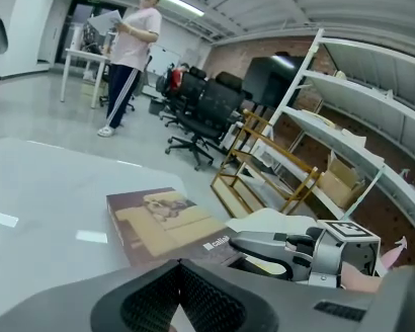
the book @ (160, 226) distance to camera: 201 millimetres.
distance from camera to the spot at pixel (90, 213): 236 millimetres.
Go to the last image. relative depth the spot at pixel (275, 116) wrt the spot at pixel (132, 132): -248 millimetres.
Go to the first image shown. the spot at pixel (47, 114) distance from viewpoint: 1163 millimetres.
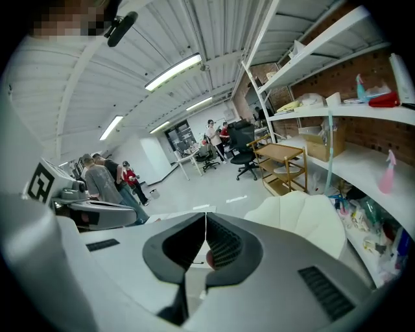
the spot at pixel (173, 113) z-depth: 4296 millimetres.
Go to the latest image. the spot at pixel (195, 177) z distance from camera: 3398 millimetres.
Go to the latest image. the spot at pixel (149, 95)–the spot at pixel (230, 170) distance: 3316 millimetres.
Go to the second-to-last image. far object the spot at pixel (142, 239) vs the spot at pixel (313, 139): The spot at pixel (313, 139).
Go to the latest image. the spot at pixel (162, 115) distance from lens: 4223 millimetres.
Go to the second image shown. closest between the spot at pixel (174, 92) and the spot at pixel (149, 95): The spot at pixel (149, 95).
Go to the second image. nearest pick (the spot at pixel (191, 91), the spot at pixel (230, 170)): The spot at pixel (230, 170).
